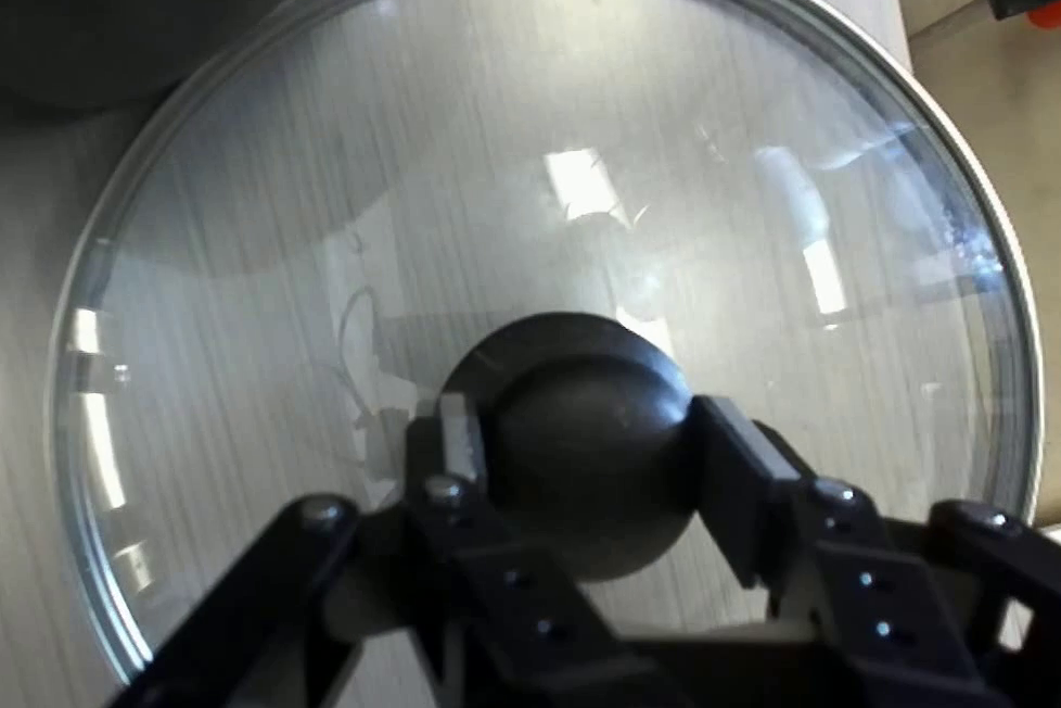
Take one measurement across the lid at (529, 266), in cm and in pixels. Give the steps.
Actual size: about 23.7 cm
Edges: (57, 351), (986, 185)
Size in the image = sqrt((986 - 57)^2 + (351 - 185)^2) = 944 px
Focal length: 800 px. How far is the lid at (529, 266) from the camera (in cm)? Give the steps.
Depth = focal length * actual size / size in the image = 800 * 23.7 / 944 = 20.1 cm
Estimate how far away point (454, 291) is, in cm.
20.6
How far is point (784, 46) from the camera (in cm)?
20.3
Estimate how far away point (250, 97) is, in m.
0.201
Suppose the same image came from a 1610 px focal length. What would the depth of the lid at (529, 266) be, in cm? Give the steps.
Depth = focal length * actual size / size in the image = 1610 * 23.7 / 944 = 40.4 cm
